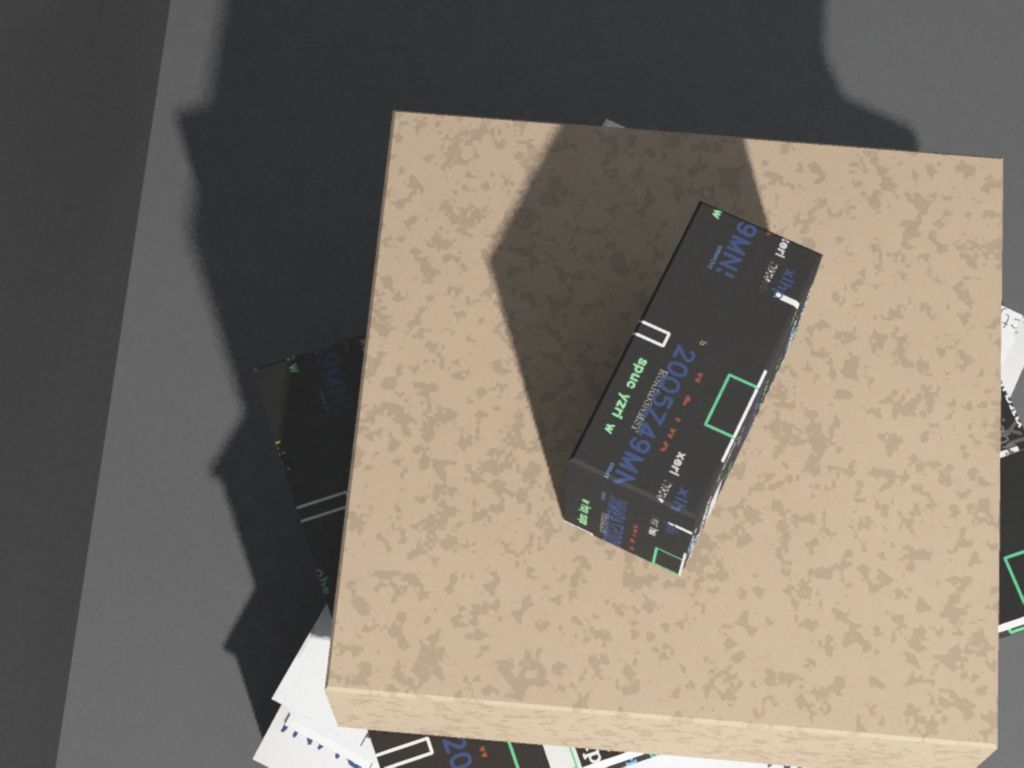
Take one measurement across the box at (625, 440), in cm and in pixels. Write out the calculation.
Actual size ≈ 14.9 cm
Opposite edges: (356, 419), (999, 470)
Apparent size = √((999 - 356)² + (470 - 419)²) = 645 px
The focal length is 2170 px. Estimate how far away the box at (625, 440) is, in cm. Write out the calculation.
Depth = focal length · actual size / apparent size = 2170 · 14.9 / 645 = 50.1 cm
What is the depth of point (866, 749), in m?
0.49
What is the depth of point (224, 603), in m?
0.62
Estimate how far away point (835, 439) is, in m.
0.50
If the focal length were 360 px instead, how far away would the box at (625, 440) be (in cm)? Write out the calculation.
Depth = focal length · actual size / apparent size = 360 · 14.9 / 645 = 8.3 cm
